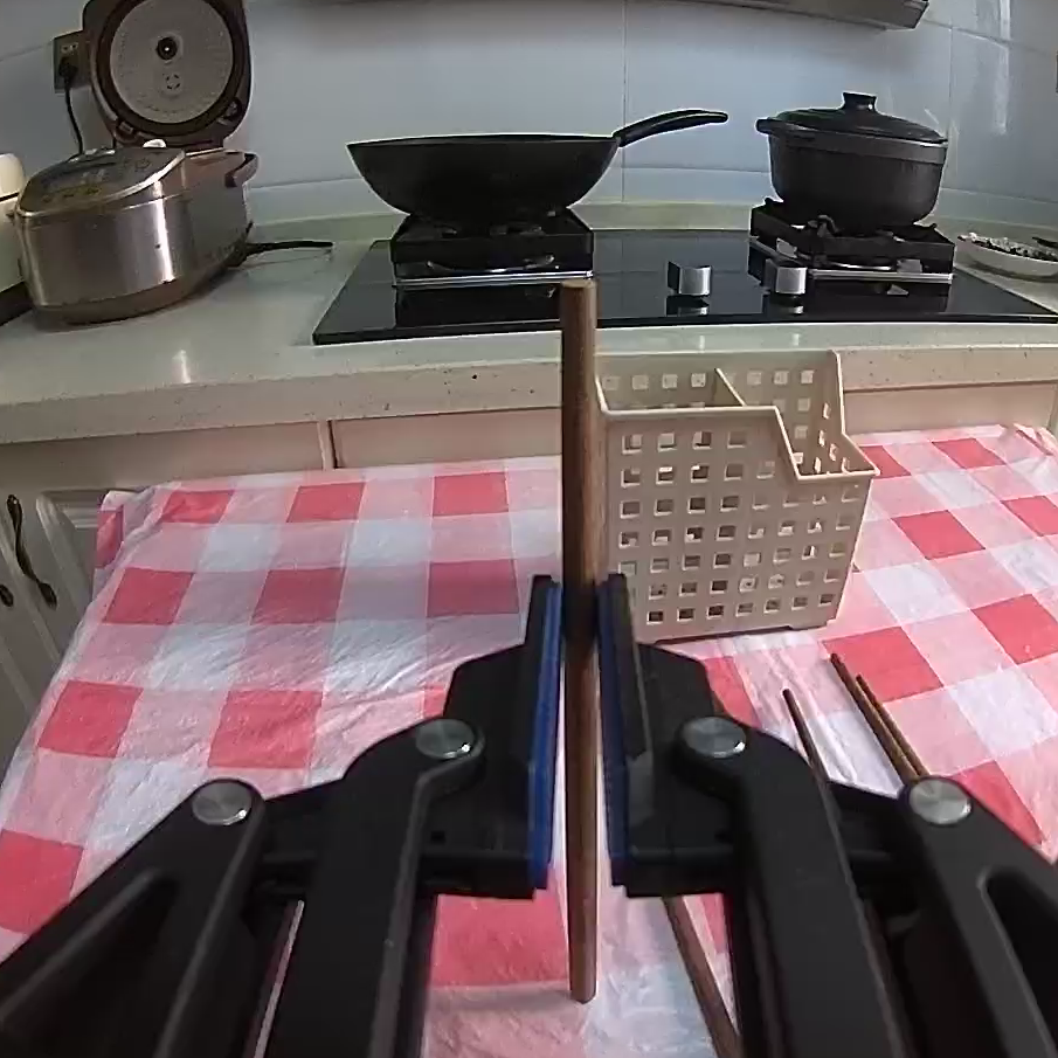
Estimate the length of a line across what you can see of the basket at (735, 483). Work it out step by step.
True span ≈ 15.7 cm
Edges: (733, 355), (743, 631)
Span in the image = √((743 − 733)² + (631 − 355)²) = 276 px
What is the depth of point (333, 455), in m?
0.58
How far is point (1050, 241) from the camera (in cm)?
112.1
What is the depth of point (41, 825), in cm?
23.9
